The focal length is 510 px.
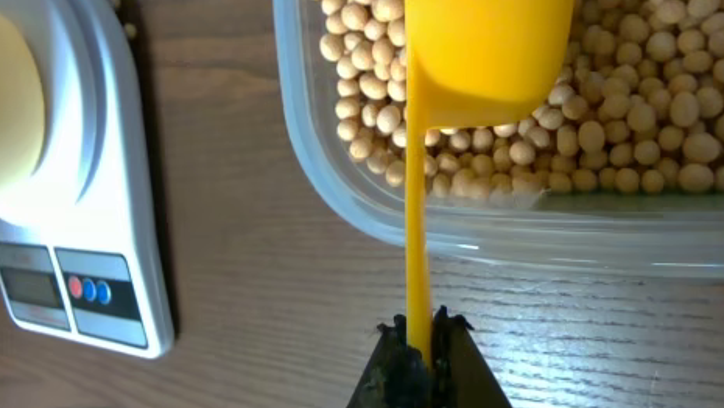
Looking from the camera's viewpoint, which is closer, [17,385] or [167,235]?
[167,235]

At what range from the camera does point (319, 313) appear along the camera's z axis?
236 millimetres

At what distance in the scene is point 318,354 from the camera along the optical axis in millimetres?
241

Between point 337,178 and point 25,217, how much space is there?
0.827ft

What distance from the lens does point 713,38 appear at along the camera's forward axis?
0.105 meters

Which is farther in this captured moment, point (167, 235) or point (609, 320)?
point (167, 235)

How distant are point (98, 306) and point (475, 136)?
0.255m

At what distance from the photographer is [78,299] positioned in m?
0.310

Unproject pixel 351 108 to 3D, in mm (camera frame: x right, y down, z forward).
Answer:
(-2, -25, 130)

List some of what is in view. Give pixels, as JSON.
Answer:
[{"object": "clear tub", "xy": [541, 226]}, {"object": "yellow scoop", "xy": [485, 2]}]

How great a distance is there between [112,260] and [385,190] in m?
0.206

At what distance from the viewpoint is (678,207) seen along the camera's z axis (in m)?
0.101

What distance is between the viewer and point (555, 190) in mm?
122

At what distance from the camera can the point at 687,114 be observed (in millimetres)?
106

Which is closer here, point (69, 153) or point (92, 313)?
point (69, 153)

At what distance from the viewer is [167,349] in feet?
0.948

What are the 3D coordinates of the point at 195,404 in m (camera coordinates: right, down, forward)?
(-0.092, 0.112, 0.296)

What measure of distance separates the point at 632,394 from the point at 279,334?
0.157 m
